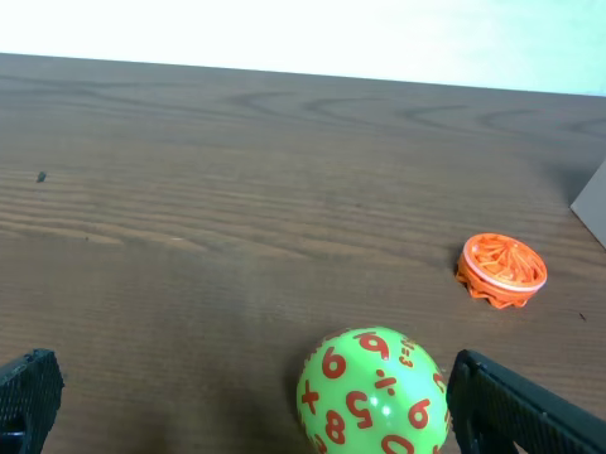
**does the gripper's pointing line pass within 4.2 centimetres of the green ball**
No.

**Check whether the orange toy sits less than 40 centimetres away from the jaw tips.**
Yes.

**How far is the green ball in front of your fingers, counting only the direction they point, in cm? Reply in plain English.**
Approximately 4.4 centimetres.

